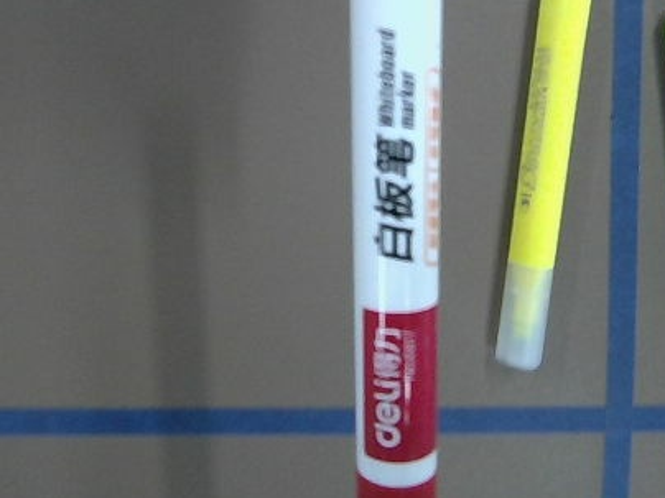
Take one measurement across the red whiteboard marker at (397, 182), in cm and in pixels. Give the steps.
Physical size ~ 1.4 cm
Opposite edges: (352, 184), (439, 182)
Size in the image = sqrt((439 - 352)**2 + (184 - 182)**2) = 87 px
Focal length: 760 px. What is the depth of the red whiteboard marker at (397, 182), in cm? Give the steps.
Depth = focal length * physical size / size in the image = 760 * 1.4 / 87 = 12.2 cm
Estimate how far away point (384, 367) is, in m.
0.13
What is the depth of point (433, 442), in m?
0.13
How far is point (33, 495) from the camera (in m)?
0.25
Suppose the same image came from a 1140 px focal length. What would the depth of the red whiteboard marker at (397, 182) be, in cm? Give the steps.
Depth = focal length * physical size / size in the image = 1140 * 1.4 / 87 = 18.3 cm
